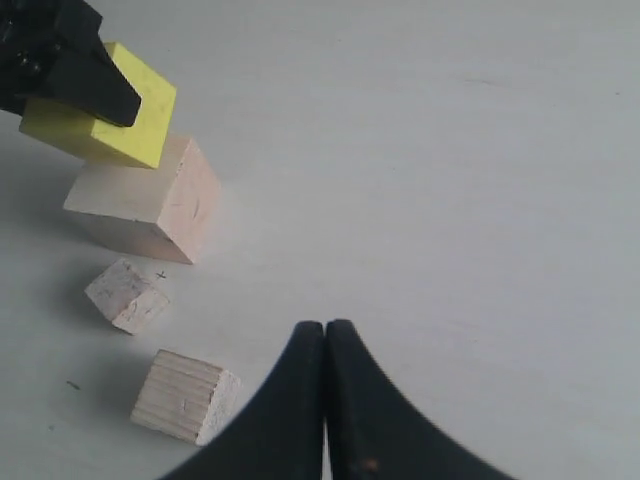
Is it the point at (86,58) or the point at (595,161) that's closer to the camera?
The point at (86,58).
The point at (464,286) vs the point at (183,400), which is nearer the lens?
The point at (183,400).
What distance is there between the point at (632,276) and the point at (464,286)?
125 mm.
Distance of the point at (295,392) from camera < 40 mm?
No.
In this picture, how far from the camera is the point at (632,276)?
380 mm.
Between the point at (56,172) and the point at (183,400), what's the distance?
288 mm.
